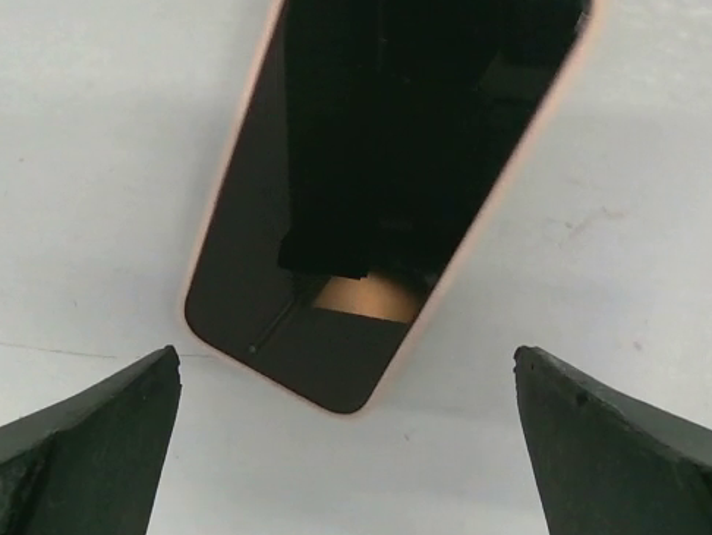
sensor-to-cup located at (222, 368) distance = not in this picture
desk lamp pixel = not visible
pixel of the phone = (384, 145)
the spot at pixel (85, 353) vs the spot at pixel (514, 38) closest = the spot at pixel (514, 38)
shallower of the spot at pixel (342, 122) and the spot at pixel (84, 529) = the spot at pixel (84, 529)
